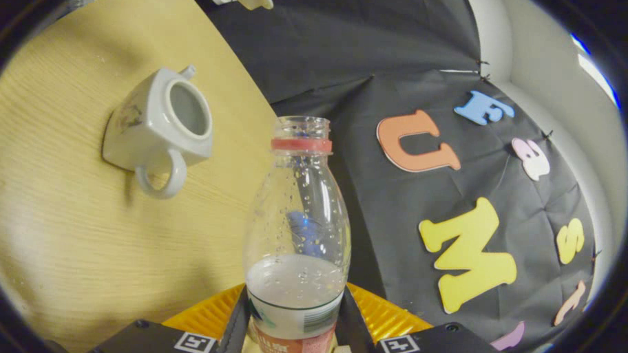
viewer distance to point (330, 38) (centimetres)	83
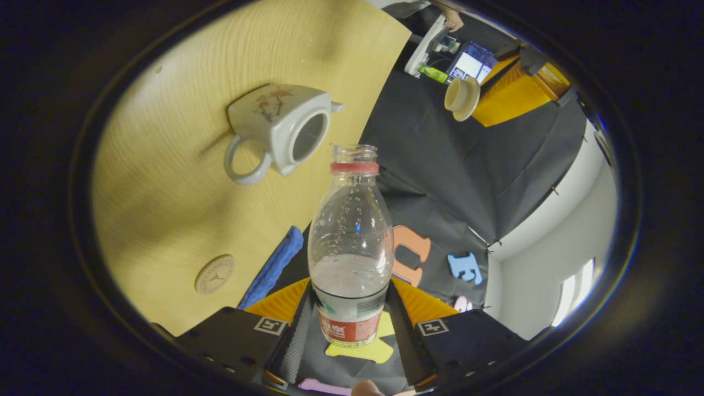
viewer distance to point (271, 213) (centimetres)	34
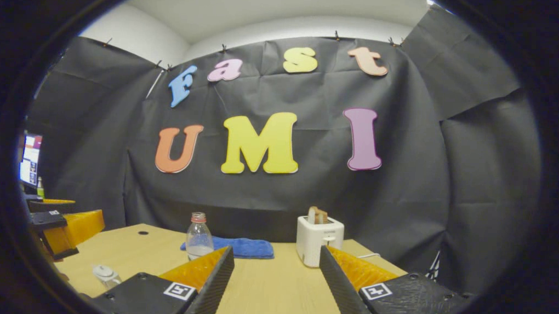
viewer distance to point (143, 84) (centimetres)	106
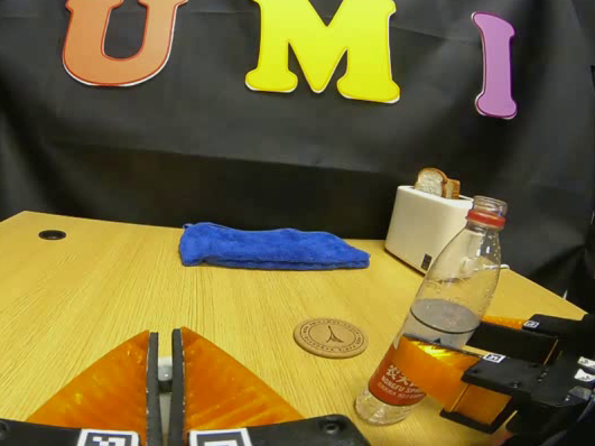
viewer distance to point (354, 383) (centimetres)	31
